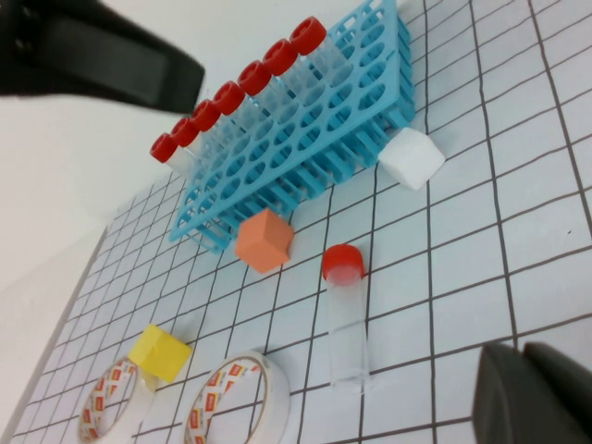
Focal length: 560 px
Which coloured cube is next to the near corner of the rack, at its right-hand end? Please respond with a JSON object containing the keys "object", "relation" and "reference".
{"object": "white cube", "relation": "next to", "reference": "rack"}
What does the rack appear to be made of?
The rack appears to be made of plastic.
the depth at the capped tubes at (230, 97)? No need to be exact. Answer in a sentence.
The capped tubes at (230, 97) sit 0.50 metres from the camera.
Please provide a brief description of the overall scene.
A blue rack holding a row of red-capped tubes stands on a white surface marked with a dark grid, and another red-capped tube lies in front of it. White, orange and yellow cubes are placed nearby, along with two white rings that have orange and yellow markings inside. Dark gripper parts are visible at the edges of the view.
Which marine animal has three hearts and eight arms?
The octopus.
